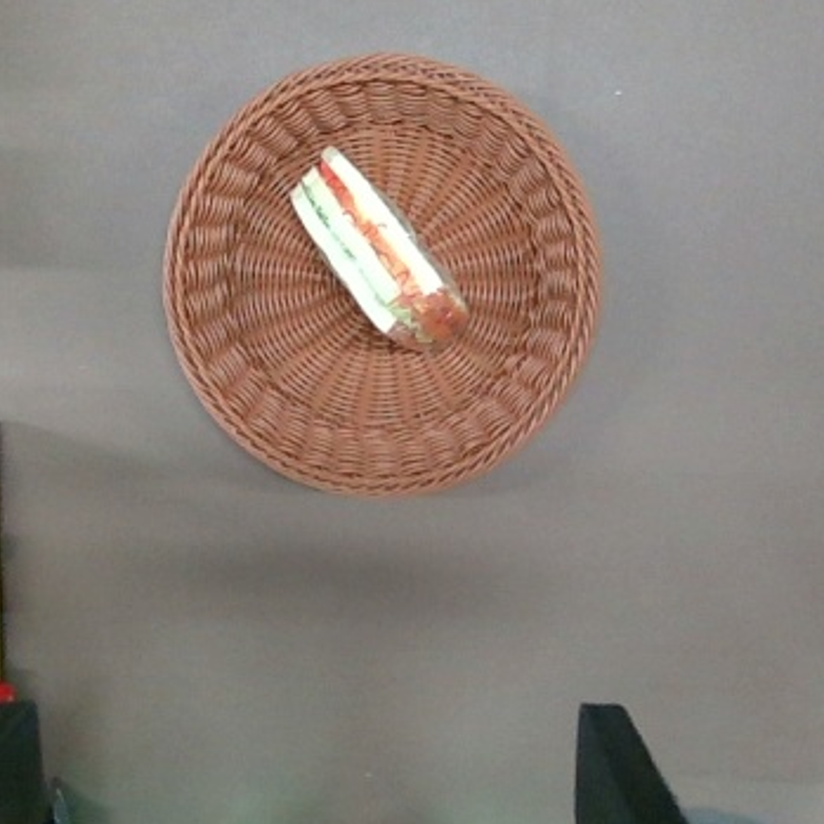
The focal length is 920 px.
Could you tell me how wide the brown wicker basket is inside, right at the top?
0.274 metres
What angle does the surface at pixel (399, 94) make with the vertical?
30°
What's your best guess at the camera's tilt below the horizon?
78°
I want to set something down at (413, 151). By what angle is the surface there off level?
1°
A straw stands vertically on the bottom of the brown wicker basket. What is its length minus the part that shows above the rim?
0.044 metres
